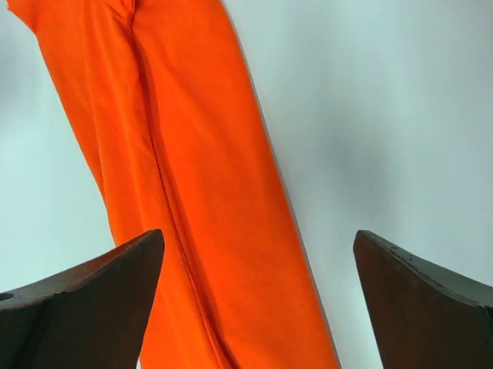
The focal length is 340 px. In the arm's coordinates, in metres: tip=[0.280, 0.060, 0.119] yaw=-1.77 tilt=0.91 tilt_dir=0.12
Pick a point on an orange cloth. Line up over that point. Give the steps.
Orange cloth: pixel (146, 65)
Where the gripper would land: (315, 207)
Offset right in the picture ≈ -0.141 m
Offset up in the picture ≈ 0.118 m
Picture right, in the arm's axes = (cos(yaw), sin(yaw)) = (cos(-1.77), sin(-1.77)) = (-0.198, -0.980)
Picture up, in the arm's axes = (-sin(yaw), cos(yaw)) = (0.980, -0.198)
Move = offset right · picture right + offset up · picture up = -0.141 · (-0.198, -0.980) + 0.118 · (0.980, -0.198) = (0.144, 0.115) m
New position = tip + move = (0.280, 0.060) + (0.144, 0.115) = (0.424, 0.175) m
Distance to move = √(0.144² + 0.115²) = 0.184 m
Lined up before moving (within 0.02 m)? 0.184 ≥ 0.02, so no
